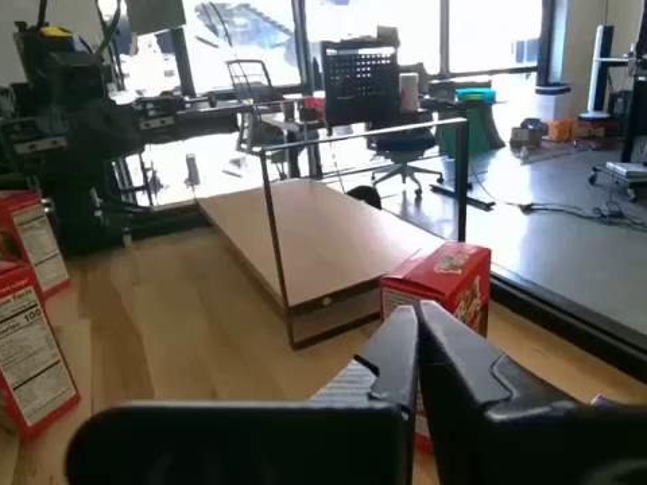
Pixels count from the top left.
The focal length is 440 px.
Determine how far the end effector tips are from the red cereal box at (442, 275). Reply in plain English.
=> The distance from the fingertips to the red cereal box at (442, 275) is 14.7 centimeters.
Is the thin black post at (460, 213) less than 24 centimeters from the gripper's fingertips? Return a boolean.
=> false
